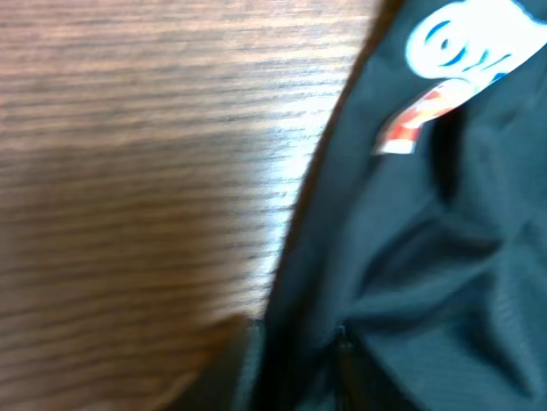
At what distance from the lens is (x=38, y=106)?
0.319 ft

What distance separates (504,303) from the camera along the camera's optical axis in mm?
102

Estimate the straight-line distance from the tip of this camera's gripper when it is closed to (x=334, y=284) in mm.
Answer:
17

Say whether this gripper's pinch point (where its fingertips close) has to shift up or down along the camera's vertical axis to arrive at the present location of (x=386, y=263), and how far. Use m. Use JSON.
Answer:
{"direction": "up", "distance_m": 0.018}

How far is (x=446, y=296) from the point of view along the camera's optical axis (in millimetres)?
101

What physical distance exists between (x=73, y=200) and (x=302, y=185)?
6.0cm

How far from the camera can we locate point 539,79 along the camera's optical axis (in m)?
0.107

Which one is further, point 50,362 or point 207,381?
point 50,362

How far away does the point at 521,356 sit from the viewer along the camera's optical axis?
0.102m

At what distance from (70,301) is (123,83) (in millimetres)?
58

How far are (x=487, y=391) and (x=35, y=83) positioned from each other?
0.487 feet

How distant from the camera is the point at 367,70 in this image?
0.342 ft

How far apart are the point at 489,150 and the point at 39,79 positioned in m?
0.123

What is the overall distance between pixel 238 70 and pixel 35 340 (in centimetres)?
8.7

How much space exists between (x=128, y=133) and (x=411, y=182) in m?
0.078

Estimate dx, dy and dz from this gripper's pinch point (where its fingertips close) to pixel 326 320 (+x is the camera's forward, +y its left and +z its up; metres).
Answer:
(0.002, -0.008, 0.004)

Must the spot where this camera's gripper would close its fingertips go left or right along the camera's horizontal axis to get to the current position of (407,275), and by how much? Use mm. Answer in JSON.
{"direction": "right", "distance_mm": 32}

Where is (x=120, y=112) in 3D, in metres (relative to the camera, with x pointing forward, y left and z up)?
(0.099, 0.040, 0.024)

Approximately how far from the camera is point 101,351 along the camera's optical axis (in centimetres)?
9.7

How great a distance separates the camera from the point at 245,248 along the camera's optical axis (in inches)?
4.01

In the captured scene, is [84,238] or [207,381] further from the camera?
[84,238]

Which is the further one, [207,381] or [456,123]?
[456,123]

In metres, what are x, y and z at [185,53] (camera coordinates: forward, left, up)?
(0.101, 0.024, 0.041)

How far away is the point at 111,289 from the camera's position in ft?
0.322

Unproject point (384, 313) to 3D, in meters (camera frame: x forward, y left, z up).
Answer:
(0.100, -0.031, -0.030)
